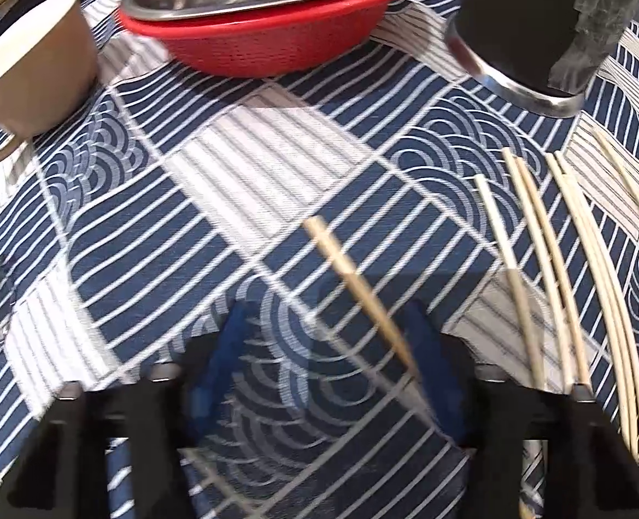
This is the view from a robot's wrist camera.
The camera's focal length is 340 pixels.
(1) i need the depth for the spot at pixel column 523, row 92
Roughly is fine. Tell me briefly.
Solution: About 16 centimetres from the camera.
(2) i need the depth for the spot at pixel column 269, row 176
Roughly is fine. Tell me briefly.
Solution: About 15 centimetres from the camera.
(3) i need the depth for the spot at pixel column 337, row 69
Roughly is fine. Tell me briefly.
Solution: About 17 centimetres from the camera.
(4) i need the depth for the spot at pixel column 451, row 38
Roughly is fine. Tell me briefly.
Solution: About 18 centimetres from the camera.
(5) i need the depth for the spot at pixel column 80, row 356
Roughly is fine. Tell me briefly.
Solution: About 12 centimetres from the camera.
